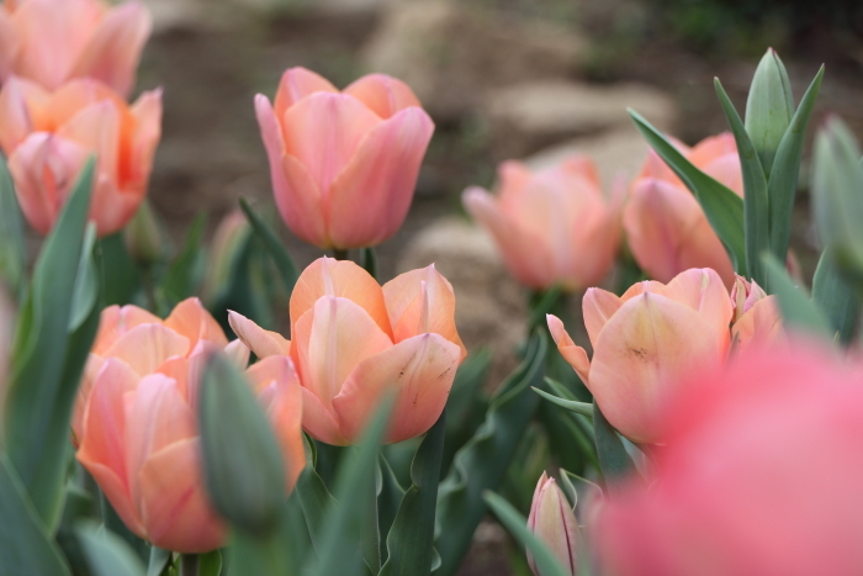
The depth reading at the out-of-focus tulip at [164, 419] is 16.1in.
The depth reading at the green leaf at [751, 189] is 20.1in.
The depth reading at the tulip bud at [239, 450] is 12.2in.
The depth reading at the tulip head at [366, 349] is 17.2in.
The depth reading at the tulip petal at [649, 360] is 16.0in.
